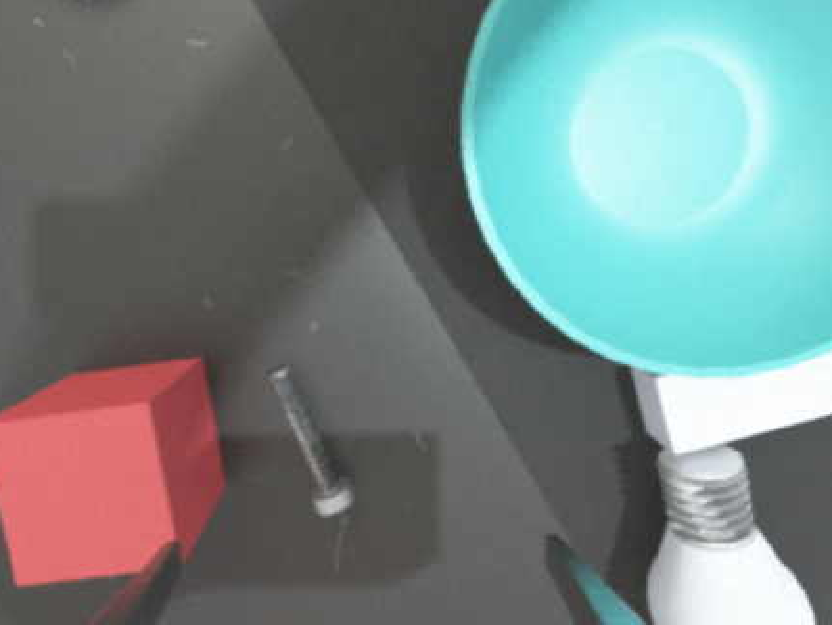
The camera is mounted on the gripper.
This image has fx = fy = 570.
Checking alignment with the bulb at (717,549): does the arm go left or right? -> Looks like right.
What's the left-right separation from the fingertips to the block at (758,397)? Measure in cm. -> 13.2 cm to the right or so.
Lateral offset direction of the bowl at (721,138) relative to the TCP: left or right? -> Right.
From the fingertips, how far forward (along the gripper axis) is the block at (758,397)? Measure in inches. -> Around 2.1 in forward.
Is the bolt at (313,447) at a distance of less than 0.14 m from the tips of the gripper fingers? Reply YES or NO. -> YES.
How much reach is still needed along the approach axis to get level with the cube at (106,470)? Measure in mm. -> 27 mm forward.
